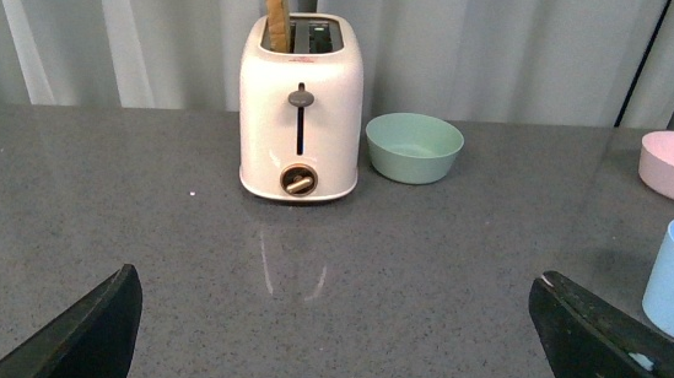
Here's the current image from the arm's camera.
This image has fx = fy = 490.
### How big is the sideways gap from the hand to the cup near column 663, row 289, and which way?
30.3 centimeters to the right.

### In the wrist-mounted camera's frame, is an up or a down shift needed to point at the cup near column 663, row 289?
Down.

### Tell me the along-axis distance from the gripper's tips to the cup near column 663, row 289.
22.6 centimeters.

